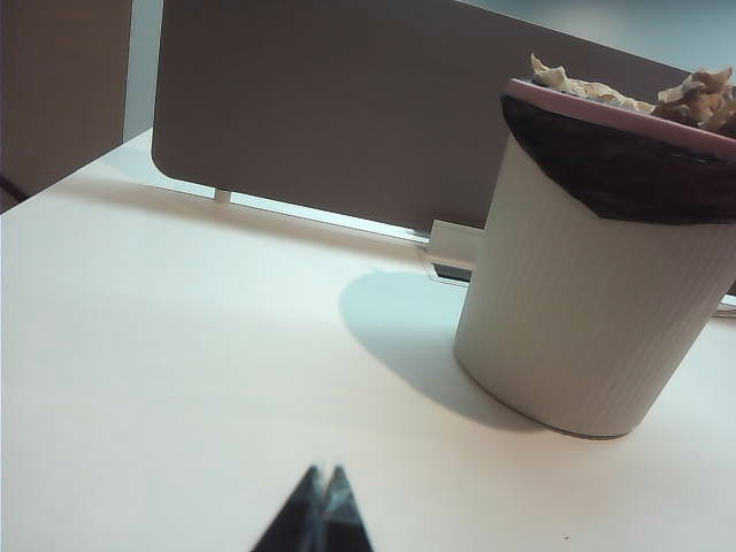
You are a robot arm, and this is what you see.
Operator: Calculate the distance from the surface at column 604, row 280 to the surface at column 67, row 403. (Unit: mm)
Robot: ~385 millimetres
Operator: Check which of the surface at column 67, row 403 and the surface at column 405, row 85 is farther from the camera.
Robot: The surface at column 405, row 85
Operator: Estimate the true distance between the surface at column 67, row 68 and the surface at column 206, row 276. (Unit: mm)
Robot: ~1845 millimetres
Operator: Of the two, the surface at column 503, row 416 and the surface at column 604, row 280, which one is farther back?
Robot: The surface at column 503, row 416
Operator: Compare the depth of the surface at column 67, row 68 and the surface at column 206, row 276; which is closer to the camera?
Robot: The surface at column 206, row 276
